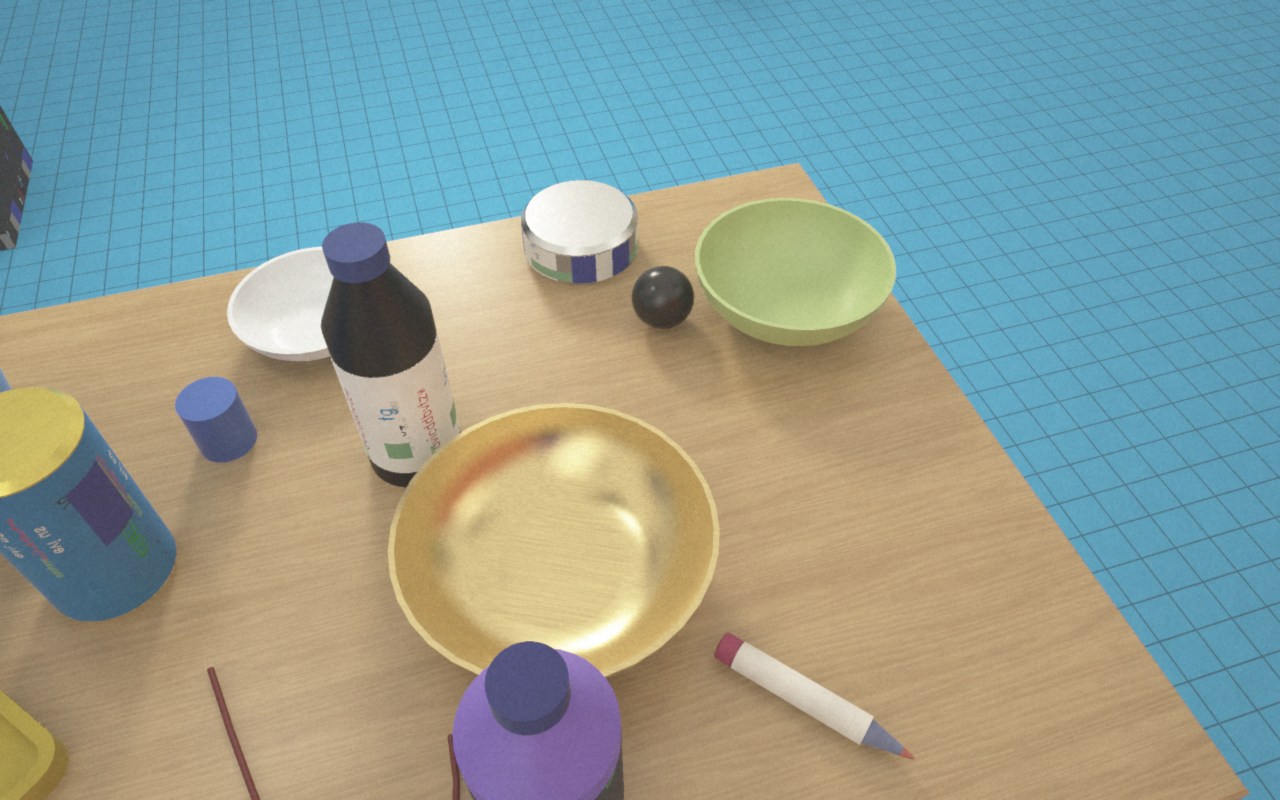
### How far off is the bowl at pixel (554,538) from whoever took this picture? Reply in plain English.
Roughly 52.4 cm.

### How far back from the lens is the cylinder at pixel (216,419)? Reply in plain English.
53.8 cm.

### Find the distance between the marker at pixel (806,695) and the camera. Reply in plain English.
Looks like 45.3 cm.

